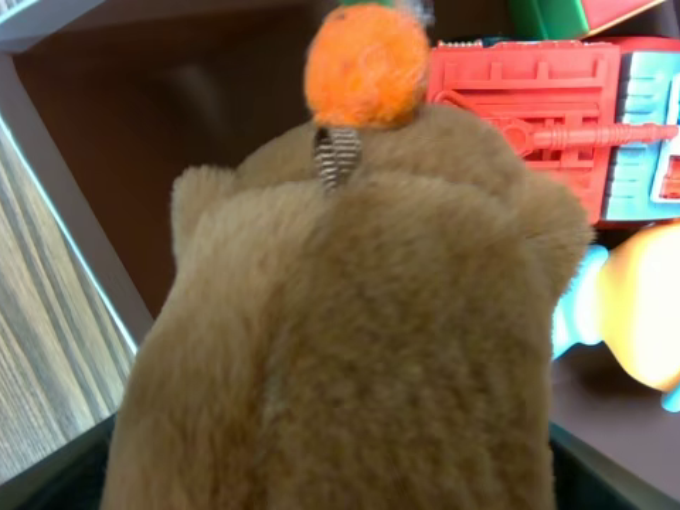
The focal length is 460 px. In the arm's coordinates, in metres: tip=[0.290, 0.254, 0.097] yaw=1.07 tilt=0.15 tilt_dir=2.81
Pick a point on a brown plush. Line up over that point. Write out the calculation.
Brown plush: pixel (339, 384)
Spot straight below the gripper: (348, 266)
Gap right in the image ≈ 0.001 m
Gap up in the image ≈ 0.026 m (measured parallel to the ground, though from here the point appears below the landing spot)
Image right, in the arm's axes = (cos(yaw), sin(yaw)) = (cos(1.07), sin(1.07)) = (0.480, 0.877)
Image up, in the arm's axes = (-sin(yaw), cos(yaw)) = (-0.877, 0.480)
Move = gap right · image right + gap up · image up = 0.001 · (0.480, 0.877) + 0.026 · (-0.877, 0.480) = (-0.022, 0.013) m
New position = tip + move = (0.290, 0.254) + (-0.022, 0.013) = (0.268, 0.267) m
Distance to move = √((-0.022)² + 0.013²) = 0.026 m
Lined up before moving (within 0.02 m)? 0.026 ≥ 0.02, so no
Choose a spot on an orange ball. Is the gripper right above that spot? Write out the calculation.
Orange ball: pixel (364, 85)
Spot straight below the gripper: (348, 266)
Gap right in the image ≈ 0.004 m
Gap up in the image ≈ 0.065 m
Image right, in the arm's axes = (cos(yaw), sin(yaw)) = (cos(1.07), sin(1.07)) = (0.480, 0.877)
Image up, in the arm's axes = (-sin(yaw), cos(yaw)) = (-0.877, 0.480)
Move = gap right · image right + gap up · image up = 0.004 · (0.480, 0.877) + 0.065 · (-0.877, 0.480) = (-0.055, 0.035) m
New position = tip + move = (0.290, 0.254) + (-0.055, 0.035) = (0.235, 0.289) m
Distance to move = √((-0.055)² + 0.035²) = 0.065 m
Lined up (within 0.02 m)? 0.065 ≥ 0.02, so no
